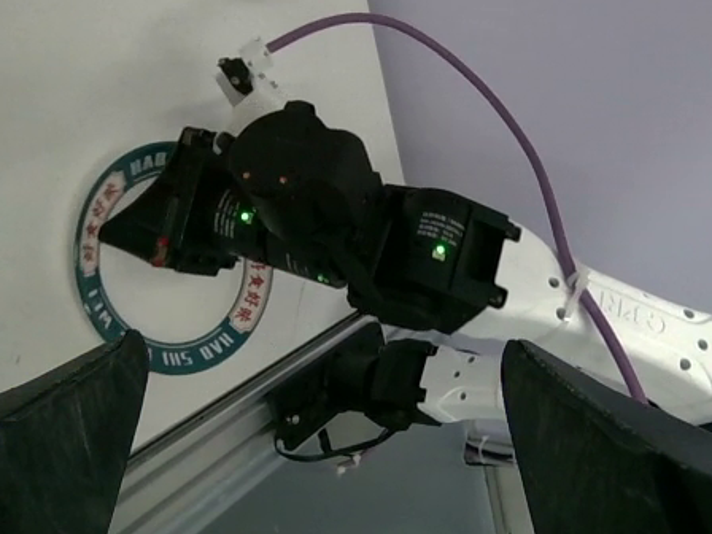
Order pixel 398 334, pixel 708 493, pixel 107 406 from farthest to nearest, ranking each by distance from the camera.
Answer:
1. pixel 398 334
2. pixel 107 406
3. pixel 708 493

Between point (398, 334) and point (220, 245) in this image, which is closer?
point (220, 245)

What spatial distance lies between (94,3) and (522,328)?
422mm

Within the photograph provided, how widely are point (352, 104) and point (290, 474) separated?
0.441 m

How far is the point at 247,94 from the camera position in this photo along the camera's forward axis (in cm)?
44.0

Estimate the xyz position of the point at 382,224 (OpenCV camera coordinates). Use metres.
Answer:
(0.016, -0.025, 0.379)

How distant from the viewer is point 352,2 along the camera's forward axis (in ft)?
2.551

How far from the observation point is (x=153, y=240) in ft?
1.499

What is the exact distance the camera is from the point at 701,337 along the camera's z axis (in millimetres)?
391

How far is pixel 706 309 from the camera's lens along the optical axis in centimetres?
73.7

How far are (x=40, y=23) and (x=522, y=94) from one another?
543 mm

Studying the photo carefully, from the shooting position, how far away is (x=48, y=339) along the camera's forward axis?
464mm

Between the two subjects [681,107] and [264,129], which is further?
[681,107]

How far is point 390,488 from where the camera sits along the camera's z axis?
0.803 m

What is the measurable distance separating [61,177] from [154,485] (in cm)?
27.0

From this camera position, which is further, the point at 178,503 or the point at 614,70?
the point at 614,70

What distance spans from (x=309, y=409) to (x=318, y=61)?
397 mm

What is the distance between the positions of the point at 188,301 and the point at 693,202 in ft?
1.852

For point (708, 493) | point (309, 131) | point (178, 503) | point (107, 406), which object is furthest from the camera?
point (178, 503)

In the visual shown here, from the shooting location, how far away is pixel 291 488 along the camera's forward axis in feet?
2.167

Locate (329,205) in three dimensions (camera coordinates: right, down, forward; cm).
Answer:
(-1.4, -3.3, 34.2)

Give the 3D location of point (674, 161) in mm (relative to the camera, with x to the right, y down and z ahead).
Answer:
(360, -119, 705)

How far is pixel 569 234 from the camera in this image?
0.801 m
